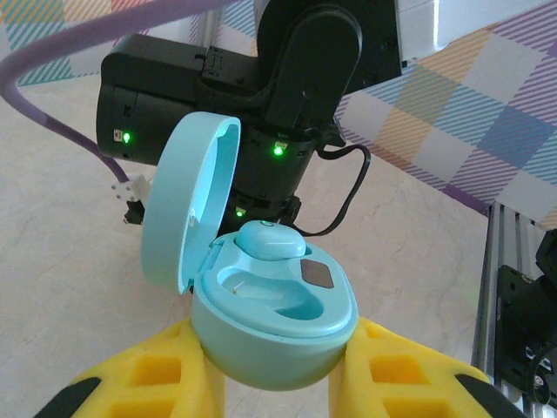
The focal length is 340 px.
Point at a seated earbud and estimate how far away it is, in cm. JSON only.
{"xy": [272, 239], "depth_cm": 9.6}
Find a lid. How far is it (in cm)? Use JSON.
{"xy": [187, 205], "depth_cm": 6.5}
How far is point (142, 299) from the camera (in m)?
0.31
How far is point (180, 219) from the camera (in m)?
0.07
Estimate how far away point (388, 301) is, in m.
0.40
